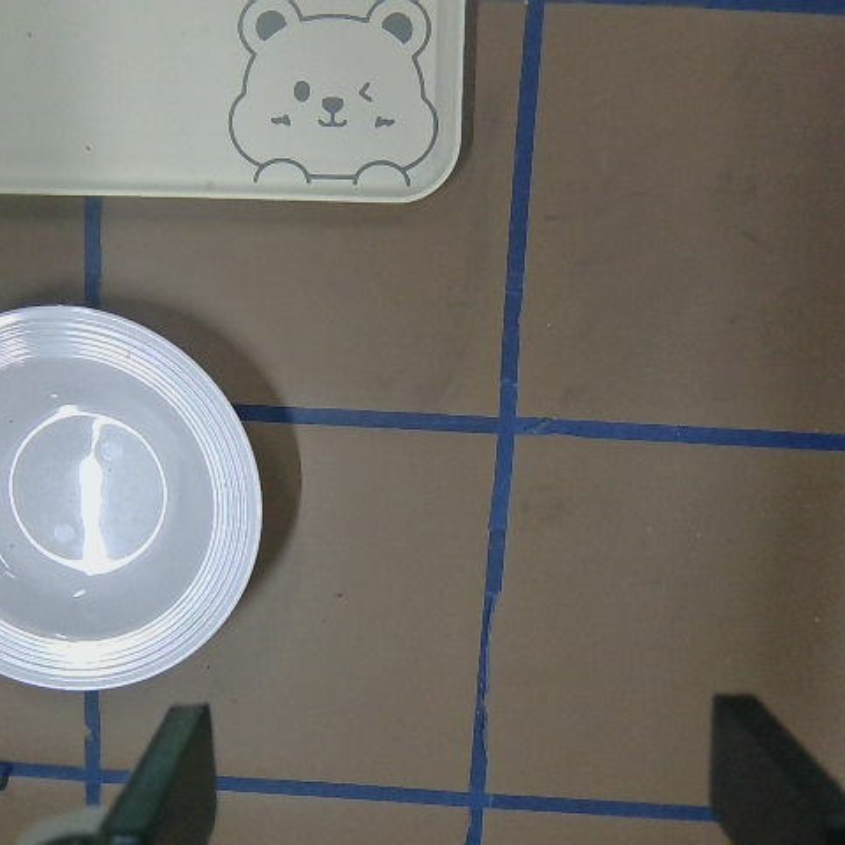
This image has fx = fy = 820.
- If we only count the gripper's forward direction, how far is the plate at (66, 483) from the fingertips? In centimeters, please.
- 32.7 cm
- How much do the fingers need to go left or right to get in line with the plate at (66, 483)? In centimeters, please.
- 21.0 cm left
